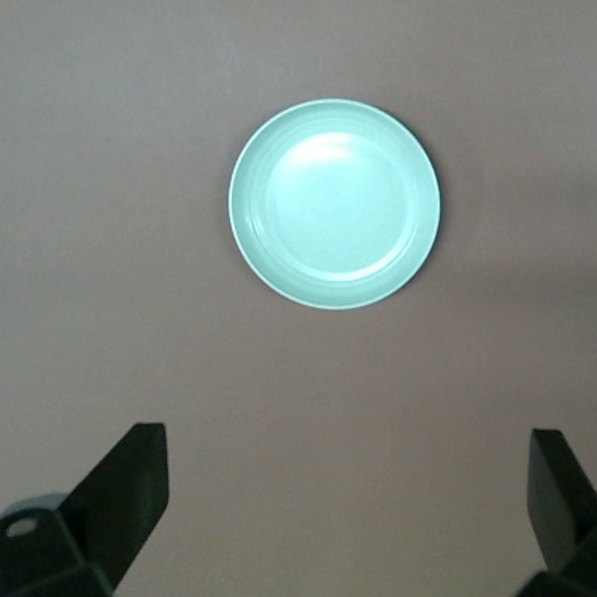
What does the plate located at (332,188) measure across (cm)? Digits only.
Answer: 19.9
